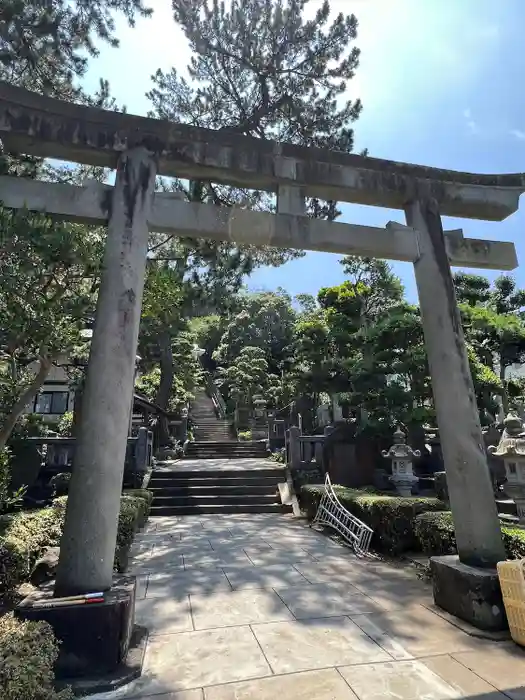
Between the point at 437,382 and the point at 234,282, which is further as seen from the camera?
the point at 234,282

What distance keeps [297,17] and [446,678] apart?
10.6 metres

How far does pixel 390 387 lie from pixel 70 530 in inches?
372

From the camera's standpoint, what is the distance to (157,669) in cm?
321

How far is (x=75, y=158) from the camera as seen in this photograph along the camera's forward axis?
448 centimetres

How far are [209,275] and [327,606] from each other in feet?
27.0

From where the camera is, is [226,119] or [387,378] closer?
[226,119]

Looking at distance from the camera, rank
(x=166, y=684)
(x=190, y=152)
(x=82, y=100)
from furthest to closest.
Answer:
(x=82, y=100) → (x=190, y=152) → (x=166, y=684)

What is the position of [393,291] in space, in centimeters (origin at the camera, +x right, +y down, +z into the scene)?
(515, -230, 1662)

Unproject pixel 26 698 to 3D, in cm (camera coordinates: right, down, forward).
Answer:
(-126, 186, 226)

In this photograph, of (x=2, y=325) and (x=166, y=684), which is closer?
(x=166, y=684)

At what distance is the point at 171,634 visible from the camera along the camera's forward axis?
3.83m

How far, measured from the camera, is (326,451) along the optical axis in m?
12.0

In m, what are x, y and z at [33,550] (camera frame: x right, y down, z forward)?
(-2.69, 2.36, 4.97)

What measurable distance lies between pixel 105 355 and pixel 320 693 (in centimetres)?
304

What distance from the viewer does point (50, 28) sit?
7.07 m

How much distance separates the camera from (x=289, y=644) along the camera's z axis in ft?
11.7

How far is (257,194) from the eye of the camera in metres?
10.0

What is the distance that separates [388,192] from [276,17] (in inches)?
230

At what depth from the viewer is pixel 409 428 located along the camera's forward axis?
12500 mm

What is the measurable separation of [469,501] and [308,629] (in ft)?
6.58

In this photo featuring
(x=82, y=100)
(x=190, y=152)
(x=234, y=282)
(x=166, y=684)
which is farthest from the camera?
(x=234, y=282)

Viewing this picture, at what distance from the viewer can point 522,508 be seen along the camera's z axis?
5258 mm
